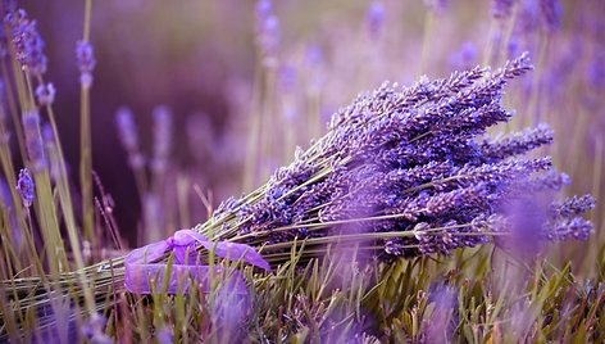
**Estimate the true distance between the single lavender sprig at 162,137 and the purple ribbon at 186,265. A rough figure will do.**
40 cm

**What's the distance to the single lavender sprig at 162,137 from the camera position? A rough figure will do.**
96 cm

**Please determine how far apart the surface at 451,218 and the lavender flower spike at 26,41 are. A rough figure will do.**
26 cm

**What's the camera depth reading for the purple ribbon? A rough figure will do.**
57 cm

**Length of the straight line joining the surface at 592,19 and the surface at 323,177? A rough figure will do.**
50 cm

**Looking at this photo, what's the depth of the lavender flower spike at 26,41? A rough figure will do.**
63 cm

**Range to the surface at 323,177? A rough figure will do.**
59 cm

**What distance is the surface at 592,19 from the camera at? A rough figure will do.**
100 cm

